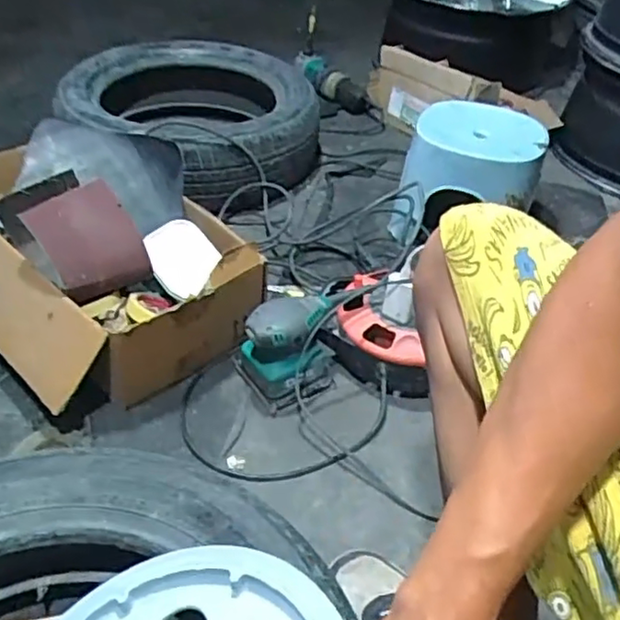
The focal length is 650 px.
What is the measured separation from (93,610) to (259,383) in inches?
15.67

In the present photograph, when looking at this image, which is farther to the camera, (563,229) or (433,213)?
(563,229)

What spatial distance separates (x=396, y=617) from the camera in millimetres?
362

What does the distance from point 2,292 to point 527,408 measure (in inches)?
29.88

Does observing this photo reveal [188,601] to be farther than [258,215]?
No

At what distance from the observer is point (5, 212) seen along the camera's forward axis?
910 millimetres

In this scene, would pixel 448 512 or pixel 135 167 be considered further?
pixel 135 167

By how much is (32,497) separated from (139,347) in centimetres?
25.0

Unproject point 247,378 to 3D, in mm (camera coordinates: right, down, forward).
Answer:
(-87, 96, 914)

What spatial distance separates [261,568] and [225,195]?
2.710 feet

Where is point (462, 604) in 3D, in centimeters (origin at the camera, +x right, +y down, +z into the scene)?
(8.0, 15.5, 34.3)

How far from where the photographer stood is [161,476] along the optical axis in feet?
2.05

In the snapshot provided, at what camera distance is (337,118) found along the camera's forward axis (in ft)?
5.17

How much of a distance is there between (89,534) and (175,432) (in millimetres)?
250

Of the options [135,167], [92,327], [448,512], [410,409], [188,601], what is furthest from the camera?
[135,167]

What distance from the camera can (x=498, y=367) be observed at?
17.52 inches

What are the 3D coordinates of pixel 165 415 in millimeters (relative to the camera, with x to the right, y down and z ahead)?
(-194, 141, 873)

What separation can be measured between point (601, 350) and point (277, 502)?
0.52 meters

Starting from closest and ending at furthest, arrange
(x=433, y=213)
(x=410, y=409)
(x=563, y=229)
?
(x=410, y=409) < (x=433, y=213) < (x=563, y=229)

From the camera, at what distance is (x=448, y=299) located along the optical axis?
19.01 inches

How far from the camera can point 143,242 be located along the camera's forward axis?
0.89 metres

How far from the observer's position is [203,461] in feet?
2.70

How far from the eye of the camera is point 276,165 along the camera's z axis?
1213mm
